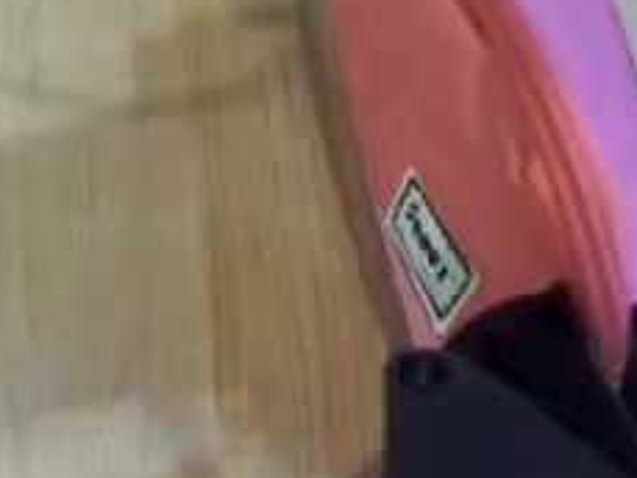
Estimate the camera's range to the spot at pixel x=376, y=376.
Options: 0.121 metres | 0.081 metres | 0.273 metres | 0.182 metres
0.273 metres
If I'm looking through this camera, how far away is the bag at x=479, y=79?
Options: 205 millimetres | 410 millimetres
205 millimetres
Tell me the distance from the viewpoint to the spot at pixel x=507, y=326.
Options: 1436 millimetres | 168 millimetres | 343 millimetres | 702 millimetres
168 millimetres
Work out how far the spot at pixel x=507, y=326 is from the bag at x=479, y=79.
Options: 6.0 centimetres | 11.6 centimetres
6.0 centimetres
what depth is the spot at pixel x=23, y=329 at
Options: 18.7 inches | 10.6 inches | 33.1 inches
10.6 inches
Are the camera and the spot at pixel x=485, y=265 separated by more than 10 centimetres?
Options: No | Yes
Yes
